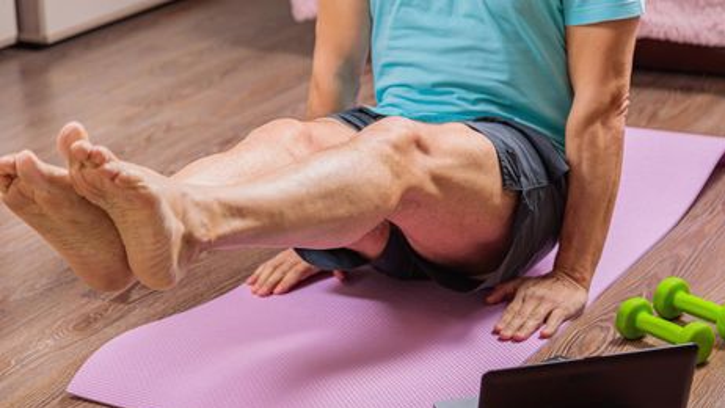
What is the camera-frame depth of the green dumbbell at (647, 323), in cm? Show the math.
Edges: (616, 312), (713, 346)
Actual size across the view ~ 17.2 cm
Apparent size = sqrt((713 - 616)**2 + (346 - 312)**2) = 103 px
Focal length ~ 1980 px
Depth = focal length * actual size / apparent size = 1980 * 17.2 / 103 = 330.6 cm
